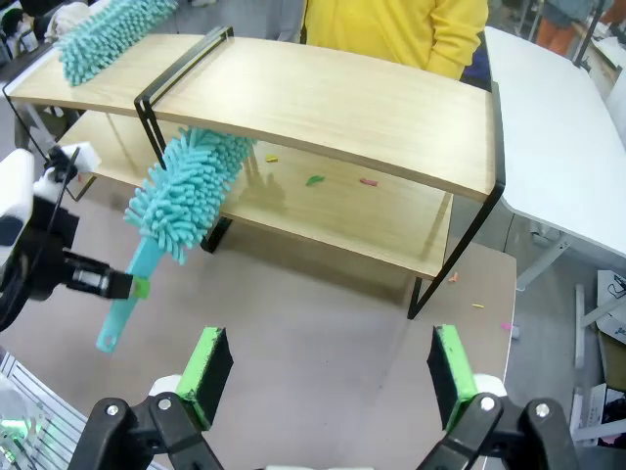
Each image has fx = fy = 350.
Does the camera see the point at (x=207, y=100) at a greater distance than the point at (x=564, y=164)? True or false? False
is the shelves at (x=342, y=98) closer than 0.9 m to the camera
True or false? True
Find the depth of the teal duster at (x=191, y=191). About 0.400 m
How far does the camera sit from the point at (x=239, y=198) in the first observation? About 0.535 m
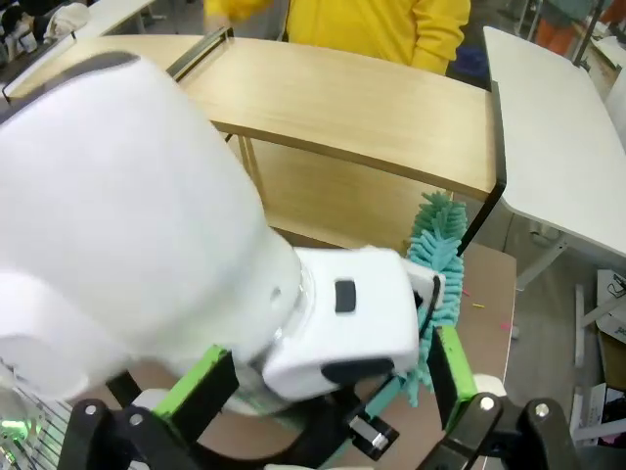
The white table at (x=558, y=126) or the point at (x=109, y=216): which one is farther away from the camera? The white table at (x=558, y=126)
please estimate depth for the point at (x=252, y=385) About 0.160 m
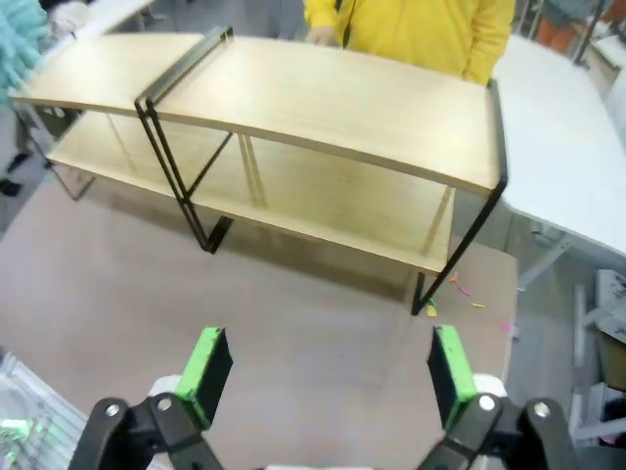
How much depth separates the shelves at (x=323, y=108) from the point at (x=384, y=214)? About 0.145 m
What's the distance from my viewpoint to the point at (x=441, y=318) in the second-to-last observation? About 0.349 m
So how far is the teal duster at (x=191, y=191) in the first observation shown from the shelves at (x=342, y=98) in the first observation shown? About 0.209 m
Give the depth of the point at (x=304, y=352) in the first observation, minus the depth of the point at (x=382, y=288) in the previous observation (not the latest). 0.405 m
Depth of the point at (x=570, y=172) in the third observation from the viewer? About 0.790 m
